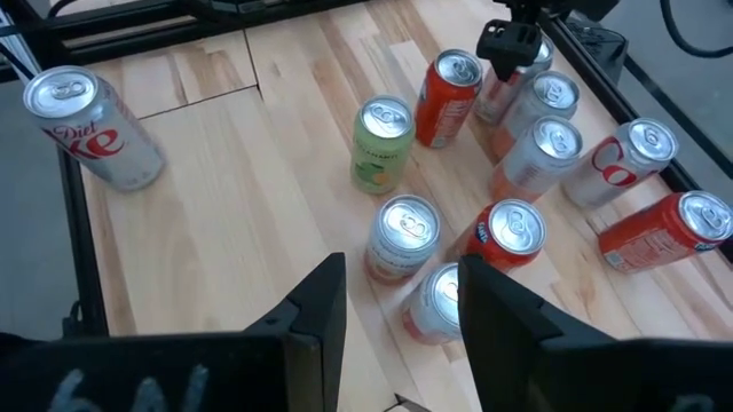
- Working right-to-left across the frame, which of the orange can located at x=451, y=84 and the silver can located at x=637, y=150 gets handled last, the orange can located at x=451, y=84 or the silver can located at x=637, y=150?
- the orange can
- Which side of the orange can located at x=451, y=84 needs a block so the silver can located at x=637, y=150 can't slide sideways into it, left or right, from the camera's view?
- right
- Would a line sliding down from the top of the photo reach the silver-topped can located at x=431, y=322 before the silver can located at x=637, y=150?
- no
